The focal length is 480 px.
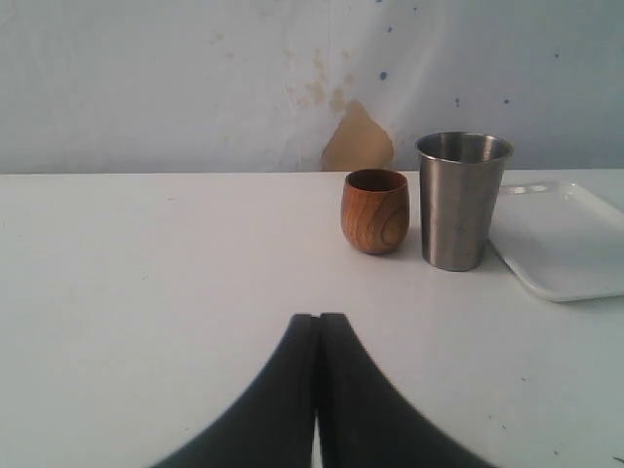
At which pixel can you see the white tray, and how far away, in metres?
(571,244), 0.509 metres

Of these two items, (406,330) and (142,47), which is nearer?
(406,330)

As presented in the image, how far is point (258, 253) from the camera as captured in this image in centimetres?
51.9

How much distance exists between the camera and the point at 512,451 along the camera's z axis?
0.976 ft

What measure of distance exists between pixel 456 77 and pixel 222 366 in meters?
0.526

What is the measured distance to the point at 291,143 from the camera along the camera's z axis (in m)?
0.749

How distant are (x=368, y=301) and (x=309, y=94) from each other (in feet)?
1.235

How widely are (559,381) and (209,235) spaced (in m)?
0.377

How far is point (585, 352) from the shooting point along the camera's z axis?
0.371m

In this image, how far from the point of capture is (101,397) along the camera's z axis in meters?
0.346

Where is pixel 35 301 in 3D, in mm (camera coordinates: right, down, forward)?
(-256, 83, 452)

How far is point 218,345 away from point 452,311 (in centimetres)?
20.2

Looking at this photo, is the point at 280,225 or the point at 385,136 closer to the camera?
the point at 280,225

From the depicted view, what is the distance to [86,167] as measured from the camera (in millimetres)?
777

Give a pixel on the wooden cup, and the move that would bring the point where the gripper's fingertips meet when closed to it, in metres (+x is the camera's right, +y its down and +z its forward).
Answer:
(375,210), offset (0.063, -0.034, 0.354)

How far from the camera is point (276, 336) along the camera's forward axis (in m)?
0.397

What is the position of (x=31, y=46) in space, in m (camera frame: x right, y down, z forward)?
(-0.393, -0.235, 0.684)

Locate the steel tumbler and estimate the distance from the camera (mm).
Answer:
[460, 200], 433 mm

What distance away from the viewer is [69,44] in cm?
68.1

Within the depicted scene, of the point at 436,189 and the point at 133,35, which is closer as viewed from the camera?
the point at 436,189
